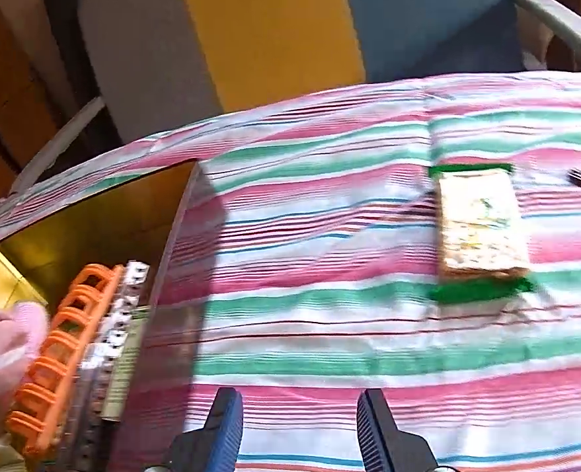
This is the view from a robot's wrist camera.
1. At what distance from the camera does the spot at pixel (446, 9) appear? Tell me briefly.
The depth is 29.1 inches.
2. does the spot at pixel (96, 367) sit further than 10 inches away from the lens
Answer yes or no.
no
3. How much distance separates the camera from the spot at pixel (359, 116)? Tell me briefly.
That's 14.5 inches.
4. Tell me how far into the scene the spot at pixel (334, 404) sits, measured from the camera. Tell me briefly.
About 6.9 inches from the camera.
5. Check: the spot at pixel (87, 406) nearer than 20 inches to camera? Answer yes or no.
yes
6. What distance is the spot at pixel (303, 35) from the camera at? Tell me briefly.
It's roughly 33.9 inches from the lens.
